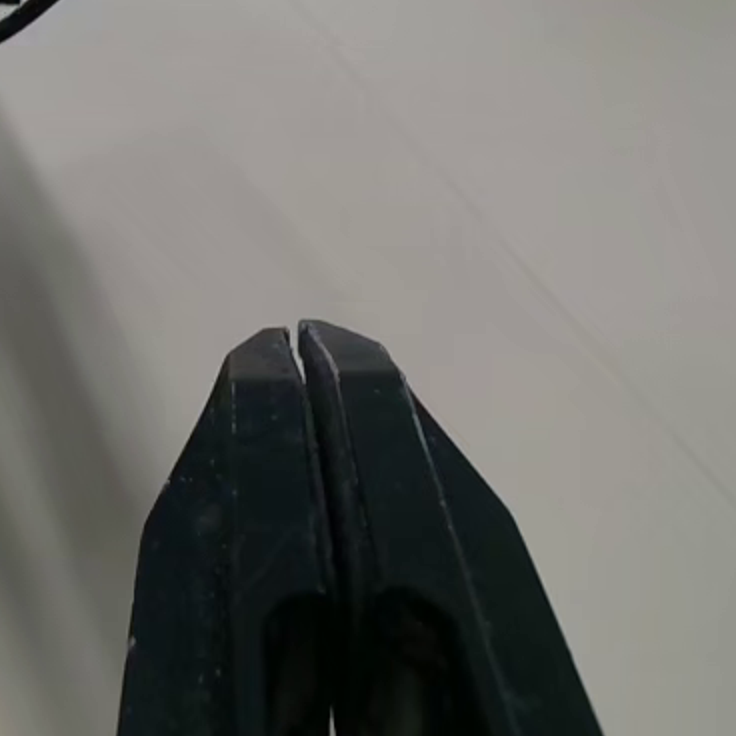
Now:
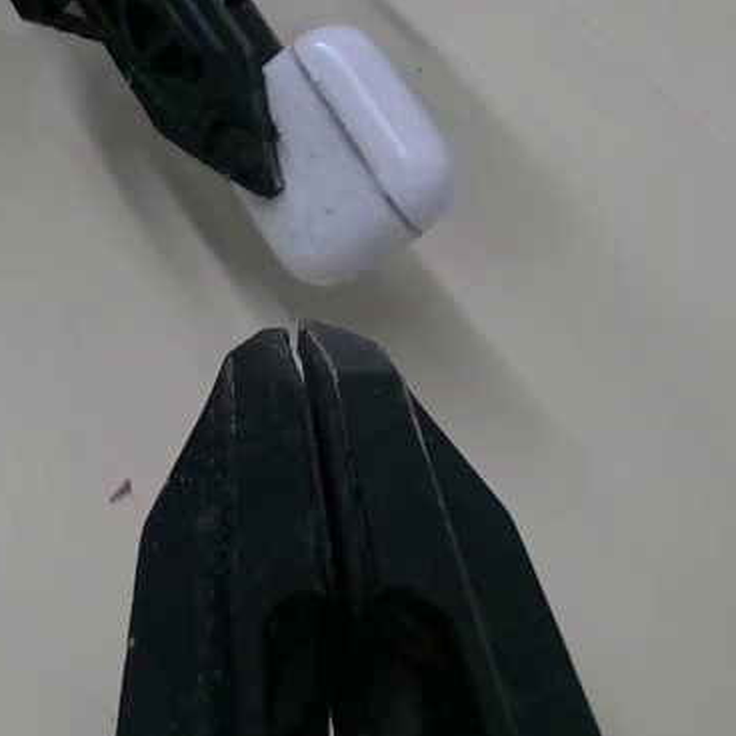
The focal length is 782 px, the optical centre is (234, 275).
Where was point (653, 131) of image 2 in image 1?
[610, 422]
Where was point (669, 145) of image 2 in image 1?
[627, 441]
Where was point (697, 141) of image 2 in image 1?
[656, 436]
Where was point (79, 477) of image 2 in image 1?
out of view
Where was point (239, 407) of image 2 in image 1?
on the gripper
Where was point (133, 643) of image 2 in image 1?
on the gripper
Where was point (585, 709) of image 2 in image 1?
on the gripper
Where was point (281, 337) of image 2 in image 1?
on the gripper
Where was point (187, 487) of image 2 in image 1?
on the gripper
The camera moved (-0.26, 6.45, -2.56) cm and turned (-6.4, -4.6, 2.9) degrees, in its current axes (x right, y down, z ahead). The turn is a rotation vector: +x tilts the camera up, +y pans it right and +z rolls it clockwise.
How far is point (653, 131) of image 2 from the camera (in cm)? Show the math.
In image 1: (610, 422)
Lens distortion: small
Corrected for the turn = (610, 422) rotated by (6.4, 4.6, -2.9) degrees = (690, 316)
Parallax in y = 316 - 131 = 185 px
Pixels from centre = 316 - 275 = 41 px
Depth = (focal length × move down - pixels from centre × move ahead) / parallax = (782 × 6.45 - 41 × (-2.56)) / 185 = (5043.9 - (-104.96)) / 185 = 5148.86 / 185 = 27.8 cm
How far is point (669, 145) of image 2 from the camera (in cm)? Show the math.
In image 1: (627, 441)
Lens distortion: small
Corrected for the turn = (627, 441) rotated by (6.4, 4.6, -2.9) degrees = (708, 335)
Parallax in y = 335 - 145 = 190 px
Pixels from centre = 335 - 275 = 60 px
Depth = (focal length × move down - pixels from centre × move ahead) / parallax = (782 × 6.45 - 60 × (-2.56)) / 190 = (5043.9 - (-153.6)) / 190 = 5197.5 / 190 = 27.4 cm
